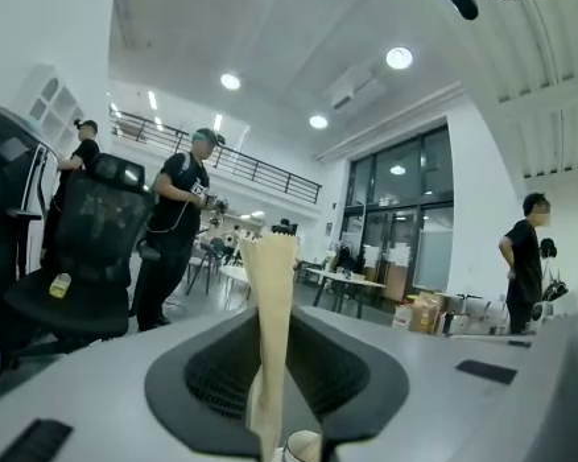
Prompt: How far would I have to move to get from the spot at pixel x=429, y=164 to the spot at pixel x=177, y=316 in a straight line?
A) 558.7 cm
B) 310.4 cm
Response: A

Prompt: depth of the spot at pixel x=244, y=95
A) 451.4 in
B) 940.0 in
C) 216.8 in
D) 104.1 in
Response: C

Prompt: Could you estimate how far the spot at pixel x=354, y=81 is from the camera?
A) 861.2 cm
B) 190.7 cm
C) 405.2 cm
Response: C

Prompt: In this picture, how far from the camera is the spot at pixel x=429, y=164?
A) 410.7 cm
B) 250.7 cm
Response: A

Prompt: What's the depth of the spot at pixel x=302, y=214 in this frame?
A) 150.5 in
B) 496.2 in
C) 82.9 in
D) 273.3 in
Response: D

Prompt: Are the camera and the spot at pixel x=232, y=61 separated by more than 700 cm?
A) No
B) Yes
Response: A

